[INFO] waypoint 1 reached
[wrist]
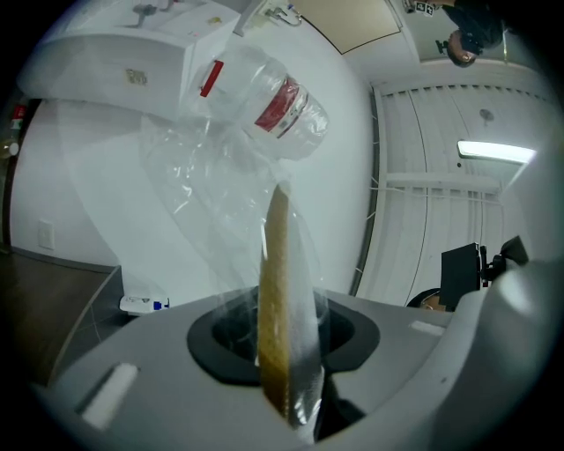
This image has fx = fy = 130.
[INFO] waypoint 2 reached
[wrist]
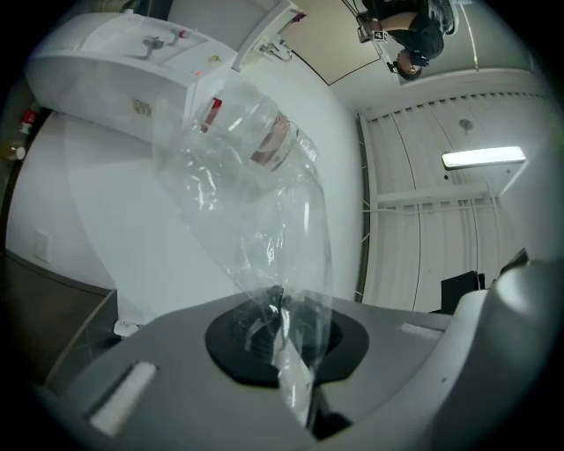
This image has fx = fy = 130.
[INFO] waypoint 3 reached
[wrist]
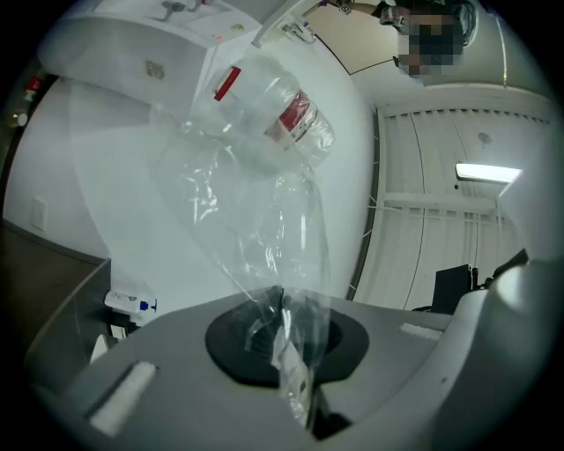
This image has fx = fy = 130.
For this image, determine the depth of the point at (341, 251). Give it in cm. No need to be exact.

115 centimetres

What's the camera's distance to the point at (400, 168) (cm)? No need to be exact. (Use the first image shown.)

131 centimetres

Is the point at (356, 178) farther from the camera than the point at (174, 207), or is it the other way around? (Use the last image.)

The point at (356, 178)

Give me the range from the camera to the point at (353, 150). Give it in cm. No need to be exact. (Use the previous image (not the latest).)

163 centimetres

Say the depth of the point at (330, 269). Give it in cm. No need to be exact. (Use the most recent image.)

105 centimetres

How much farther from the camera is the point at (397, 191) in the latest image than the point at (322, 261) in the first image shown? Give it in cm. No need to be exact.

48 centimetres

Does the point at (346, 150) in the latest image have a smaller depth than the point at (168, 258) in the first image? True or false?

False

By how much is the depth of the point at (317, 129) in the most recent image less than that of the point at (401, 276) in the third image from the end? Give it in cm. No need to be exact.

81 centimetres

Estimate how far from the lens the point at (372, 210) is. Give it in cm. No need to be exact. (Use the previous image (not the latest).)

152 centimetres

